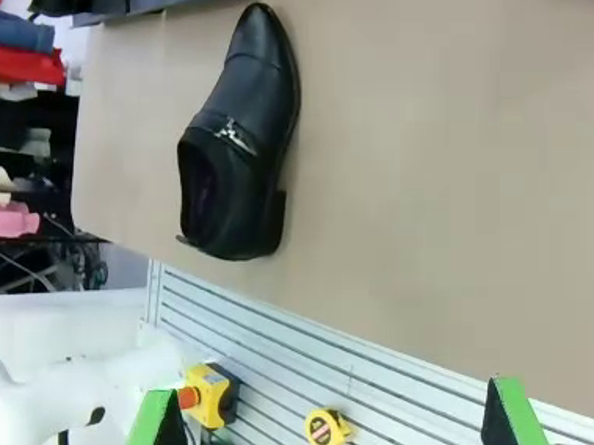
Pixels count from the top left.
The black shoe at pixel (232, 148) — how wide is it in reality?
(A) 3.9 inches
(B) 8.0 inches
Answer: (A) 3.9 inches
